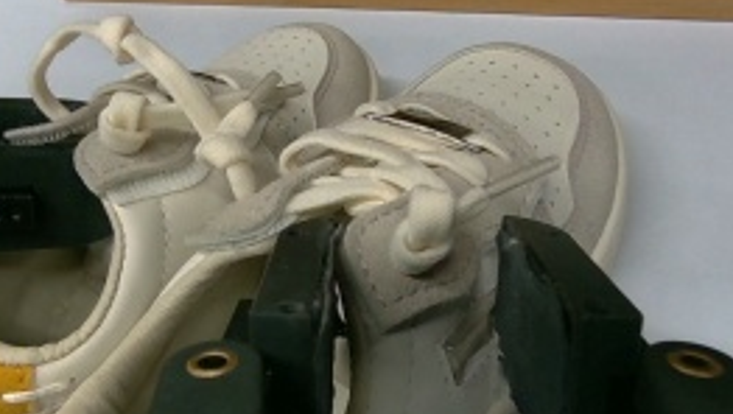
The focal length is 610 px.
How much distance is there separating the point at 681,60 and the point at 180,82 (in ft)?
0.510

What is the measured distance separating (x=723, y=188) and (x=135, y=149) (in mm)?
147

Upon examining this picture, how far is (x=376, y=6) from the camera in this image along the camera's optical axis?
10.19 inches

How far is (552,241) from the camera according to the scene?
88 millimetres

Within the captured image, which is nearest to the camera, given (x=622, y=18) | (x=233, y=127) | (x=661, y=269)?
(x=233, y=127)

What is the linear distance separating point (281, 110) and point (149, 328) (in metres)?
0.078

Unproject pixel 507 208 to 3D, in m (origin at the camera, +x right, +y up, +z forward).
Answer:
(0.024, 0.000, 0.104)

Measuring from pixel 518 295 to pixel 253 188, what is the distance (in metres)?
0.060

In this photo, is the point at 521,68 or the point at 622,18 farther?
the point at 622,18

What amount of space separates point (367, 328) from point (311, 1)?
0.220 metres

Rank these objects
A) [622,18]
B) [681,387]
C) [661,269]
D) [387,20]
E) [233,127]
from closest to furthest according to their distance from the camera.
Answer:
1. [681,387]
2. [233,127]
3. [661,269]
4. [622,18]
5. [387,20]

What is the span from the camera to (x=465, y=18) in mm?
239

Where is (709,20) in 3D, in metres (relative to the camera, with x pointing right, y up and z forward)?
(0.113, 0.062, 0.202)

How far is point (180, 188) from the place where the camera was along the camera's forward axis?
126 millimetres

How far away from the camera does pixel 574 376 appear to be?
0.070 metres

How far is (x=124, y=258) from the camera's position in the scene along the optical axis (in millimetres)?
110

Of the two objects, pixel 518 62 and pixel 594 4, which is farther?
pixel 594 4

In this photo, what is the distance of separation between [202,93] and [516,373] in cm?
8.6

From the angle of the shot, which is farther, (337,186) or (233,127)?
(233,127)

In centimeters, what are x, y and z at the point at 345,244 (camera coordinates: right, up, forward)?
(-0.3, -0.6, 8.9)

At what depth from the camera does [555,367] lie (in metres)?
0.073

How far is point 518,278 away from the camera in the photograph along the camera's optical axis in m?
0.086

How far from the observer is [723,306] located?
0.142 metres
